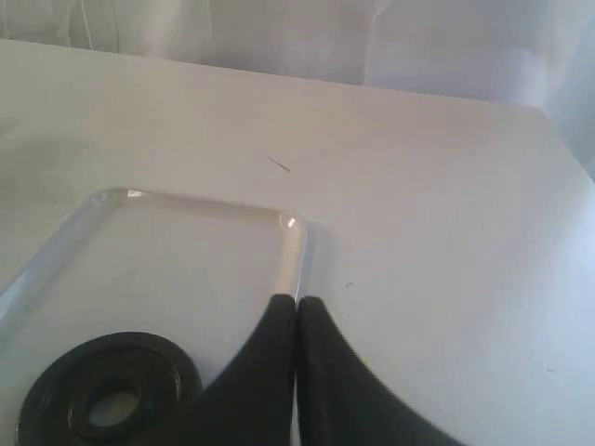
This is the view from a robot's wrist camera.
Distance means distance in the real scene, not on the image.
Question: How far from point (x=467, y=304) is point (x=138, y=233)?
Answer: 10.7 inches

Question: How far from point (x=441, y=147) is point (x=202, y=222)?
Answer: 12.5 inches

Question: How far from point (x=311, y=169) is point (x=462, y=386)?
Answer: 10.8 inches

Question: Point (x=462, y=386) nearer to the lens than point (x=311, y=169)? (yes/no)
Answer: Yes

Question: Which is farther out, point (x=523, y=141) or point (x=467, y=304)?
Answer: Point (x=523, y=141)

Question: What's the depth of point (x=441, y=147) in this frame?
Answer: 22.2 inches

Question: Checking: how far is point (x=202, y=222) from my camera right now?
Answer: 16.0 inches

